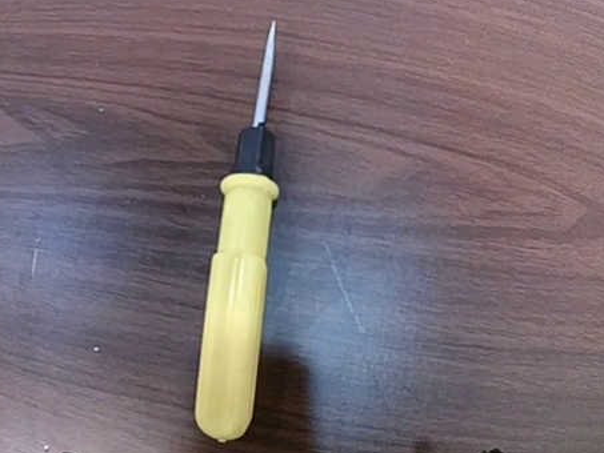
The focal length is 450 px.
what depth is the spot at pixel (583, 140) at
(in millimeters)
Close to 167 mm.
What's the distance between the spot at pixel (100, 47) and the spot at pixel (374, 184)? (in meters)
Straight line: 0.131 m.
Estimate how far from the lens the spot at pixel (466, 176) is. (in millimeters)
160 mm, roughly.
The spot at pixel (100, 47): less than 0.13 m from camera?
nope
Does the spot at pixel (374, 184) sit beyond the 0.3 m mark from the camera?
nope
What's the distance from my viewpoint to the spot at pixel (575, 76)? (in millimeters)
I'd estimate 177 mm.
